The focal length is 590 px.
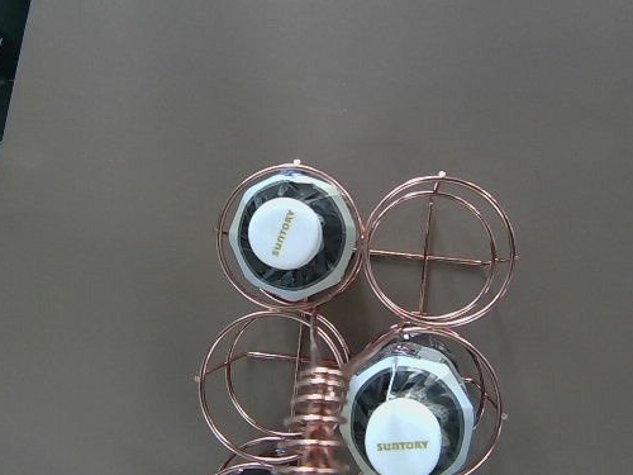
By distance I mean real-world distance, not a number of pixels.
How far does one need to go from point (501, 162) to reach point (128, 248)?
303mm

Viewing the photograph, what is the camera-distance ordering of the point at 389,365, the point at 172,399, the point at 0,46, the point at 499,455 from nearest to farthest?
the point at 389,365 < the point at 499,455 < the point at 172,399 < the point at 0,46

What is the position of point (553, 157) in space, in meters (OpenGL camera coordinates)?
(0.179, 0.060, -0.443)

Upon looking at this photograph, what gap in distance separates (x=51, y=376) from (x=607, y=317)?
1.419 feet

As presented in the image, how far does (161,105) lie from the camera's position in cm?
48.4

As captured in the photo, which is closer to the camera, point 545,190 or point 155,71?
point 545,190

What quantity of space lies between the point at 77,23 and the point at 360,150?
0.873ft

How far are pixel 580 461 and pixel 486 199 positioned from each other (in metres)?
0.200

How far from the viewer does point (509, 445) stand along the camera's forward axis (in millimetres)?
432

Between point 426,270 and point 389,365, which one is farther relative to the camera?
point 426,270

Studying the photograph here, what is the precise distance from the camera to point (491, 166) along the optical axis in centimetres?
44.8

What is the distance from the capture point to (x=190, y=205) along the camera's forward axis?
47.5 cm

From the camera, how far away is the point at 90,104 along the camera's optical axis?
0.492m

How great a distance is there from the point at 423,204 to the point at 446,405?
0.215 meters

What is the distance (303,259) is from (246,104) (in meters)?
0.251

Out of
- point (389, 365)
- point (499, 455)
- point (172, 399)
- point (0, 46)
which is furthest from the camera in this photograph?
point (0, 46)

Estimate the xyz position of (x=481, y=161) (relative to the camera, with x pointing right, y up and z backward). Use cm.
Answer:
(12.6, 5.8, -45.0)

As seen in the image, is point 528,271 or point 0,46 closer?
point 528,271

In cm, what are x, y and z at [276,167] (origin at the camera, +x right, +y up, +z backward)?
(-3.1, 5.5, -46.1)

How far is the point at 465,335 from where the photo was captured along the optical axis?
0.442 m

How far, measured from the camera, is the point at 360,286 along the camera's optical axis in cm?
45.4

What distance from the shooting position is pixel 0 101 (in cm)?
54.3

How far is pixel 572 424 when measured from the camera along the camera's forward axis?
0.428m
